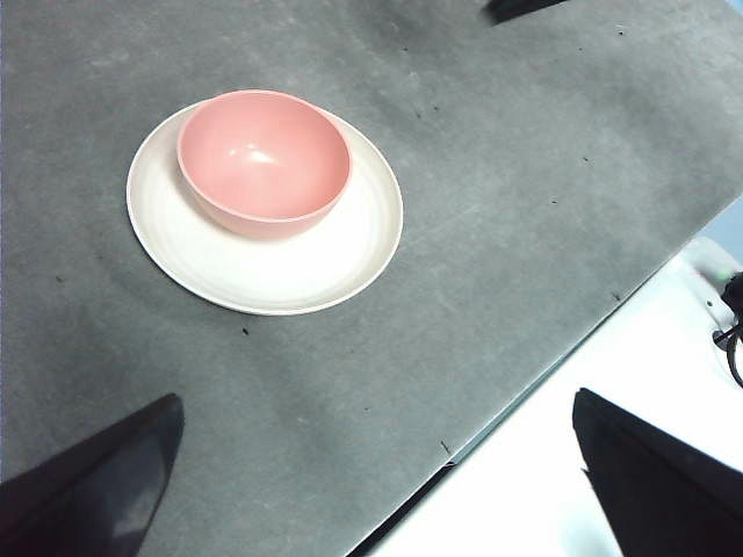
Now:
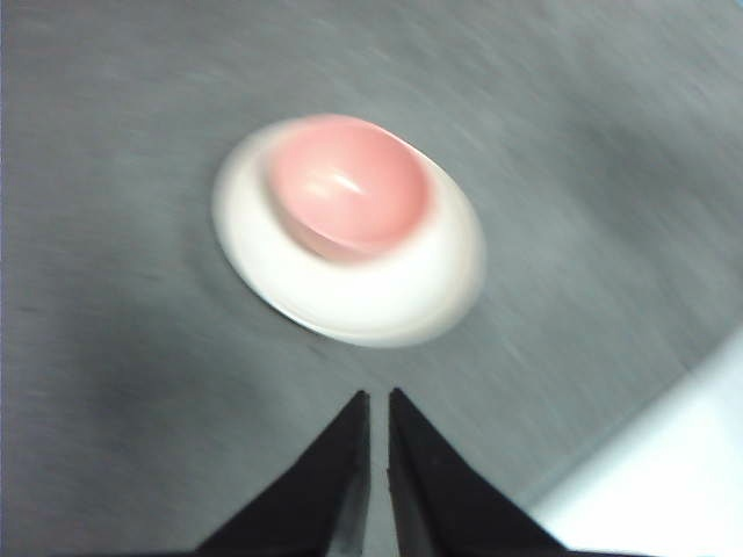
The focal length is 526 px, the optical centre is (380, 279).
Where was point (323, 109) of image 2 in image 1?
[227, 81]
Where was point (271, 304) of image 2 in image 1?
[191, 290]
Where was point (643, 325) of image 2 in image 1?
[572, 261]
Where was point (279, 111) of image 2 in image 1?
[179, 89]
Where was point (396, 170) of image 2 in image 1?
[308, 136]
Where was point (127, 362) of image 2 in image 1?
[45, 370]
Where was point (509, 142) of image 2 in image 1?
[425, 94]
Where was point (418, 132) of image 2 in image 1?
[331, 95]
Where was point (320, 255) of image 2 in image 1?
[239, 234]
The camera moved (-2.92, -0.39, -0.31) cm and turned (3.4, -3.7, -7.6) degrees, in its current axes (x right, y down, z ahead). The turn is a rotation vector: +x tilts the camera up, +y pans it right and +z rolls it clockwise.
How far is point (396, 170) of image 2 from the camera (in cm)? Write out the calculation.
Same point in image 1: (308, 136)
Lens distortion: small
Corrected for the turn = (308, 136) rotated by (-3.4, 3.7, 7.6) degrees = (360, 164)
Disparity in x = 360 − 396 = -36 px
Pixels from centre = 360 − 380 = -20 px
Depth = (focal length × move right − pixels from centre × move ahead) ÷ disparity = (526 × (-2.92) − (-20) × (-0.31)) ÷ (-36) = (-1535.92 − 6.2) ÷ (-36) = -1542.12 ÷ (-36) = 42.8 cm
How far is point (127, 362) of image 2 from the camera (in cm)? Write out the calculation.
Same point in image 1: (45, 370)
Lens distortion: small
Corrected for the turn = (45, 370) rotated by (-3.4, 3.7, 7.6) degrees = (77, 356)
Disparity in x = 77 − 127 = -50 px
Pixels from centre = 77 − 380 = -303 px
Depth = (focal length × move right − pixels from centre × move ahead) ÷ disparity = (526 × (-2.92) − (-303) × (-0.31)) ÷ (-50) = (-1535.92 − 93.93) ÷ (-50) = -1629.85 ÷ (-50) = 32.6 cm
